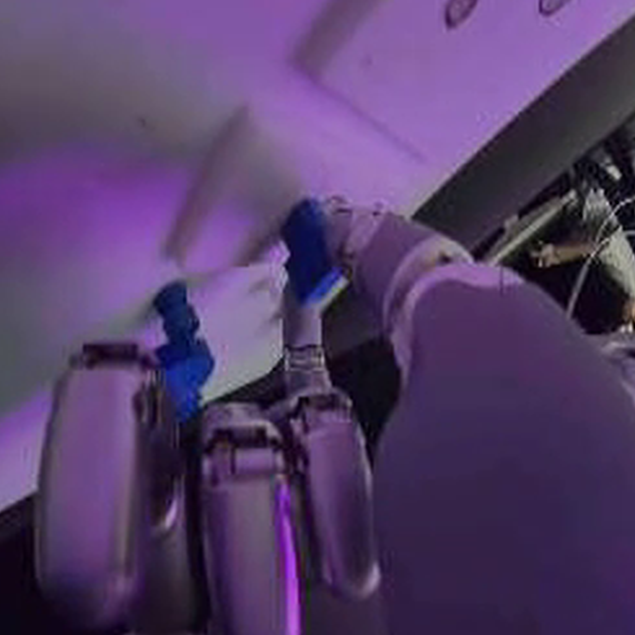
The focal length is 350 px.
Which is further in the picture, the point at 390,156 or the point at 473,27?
the point at 390,156

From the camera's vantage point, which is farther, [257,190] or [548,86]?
[548,86]

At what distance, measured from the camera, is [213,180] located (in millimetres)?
99

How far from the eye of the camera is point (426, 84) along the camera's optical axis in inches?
4.33

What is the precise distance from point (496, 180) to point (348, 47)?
0.26 metres

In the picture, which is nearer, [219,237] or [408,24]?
[408,24]

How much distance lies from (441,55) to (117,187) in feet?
0.33

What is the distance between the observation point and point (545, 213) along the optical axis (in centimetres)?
119.0

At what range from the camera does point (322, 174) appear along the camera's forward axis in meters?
0.13

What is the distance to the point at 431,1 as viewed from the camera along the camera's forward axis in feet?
0.25

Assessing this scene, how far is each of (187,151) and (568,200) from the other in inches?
58.87

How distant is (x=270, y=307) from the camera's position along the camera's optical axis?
0.719ft

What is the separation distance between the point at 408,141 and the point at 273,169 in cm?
6.2

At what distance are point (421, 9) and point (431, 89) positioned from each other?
0.125 feet

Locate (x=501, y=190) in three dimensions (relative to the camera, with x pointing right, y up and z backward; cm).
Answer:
(18.4, 11.0, -32.2)

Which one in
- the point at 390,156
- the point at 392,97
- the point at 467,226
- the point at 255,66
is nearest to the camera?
the point at 255,66

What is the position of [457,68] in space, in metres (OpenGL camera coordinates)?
(0.047, 0.074, -0.111)

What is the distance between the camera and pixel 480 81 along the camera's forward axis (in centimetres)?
12.5

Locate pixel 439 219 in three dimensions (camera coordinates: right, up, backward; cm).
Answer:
(9.7, 6.6, -27.3)

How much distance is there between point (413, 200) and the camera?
0.672ft

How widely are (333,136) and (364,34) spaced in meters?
0.04

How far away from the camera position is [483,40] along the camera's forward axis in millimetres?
101

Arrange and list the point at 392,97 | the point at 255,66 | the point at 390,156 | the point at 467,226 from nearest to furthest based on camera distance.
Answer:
1. the point at 255,66
2. the point at 392,97
3. the point at 390,156
4. the point at 467,226
